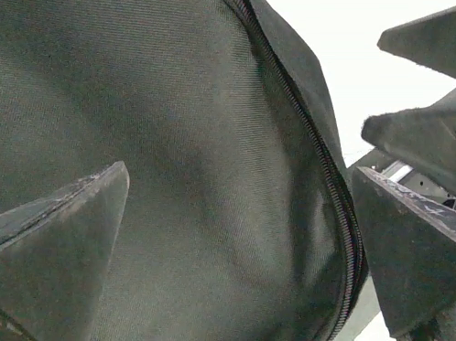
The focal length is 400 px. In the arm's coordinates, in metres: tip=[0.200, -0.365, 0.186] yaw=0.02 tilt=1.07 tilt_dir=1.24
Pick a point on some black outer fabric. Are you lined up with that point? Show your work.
Black outer fabric: pixel (58, 58)
Going straight down, the gripper lands at: (158, 171)
Offset right in the picture ≈ -0.054 m
Offset up in the picture ≈ 0.060 m
Picture right, in the arm's axes = (cos(yaw), sin(yaw)) = (cos(0.02), sin(0.02)) = (1.000, 0.020)
Picture up, in the arm's axes = (-sin(yaw), cos(yaw)) = (-0.020, 1.000)
Move = offset right × picture right + offset up × picture up = -0.054 × (1.000, 0.020) + 0.060 × (-0.020, 1.000) = (-0.055, 0.059) m
New position = tip + move = (0.200, -0.365) + (-0.055, 0.059) = (0.145, -0.306) m
Length of the move = √((-0.055)² + 0.059²) = 0.081 m
Lined up (within 0.02 m)? 0.081 ≥ 0.02, so no
